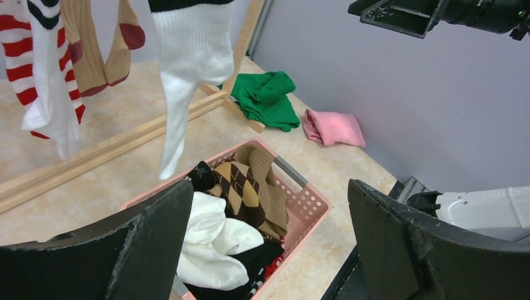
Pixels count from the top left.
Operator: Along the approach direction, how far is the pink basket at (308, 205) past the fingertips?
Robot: Around 175mm
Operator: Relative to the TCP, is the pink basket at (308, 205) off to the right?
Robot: Yes
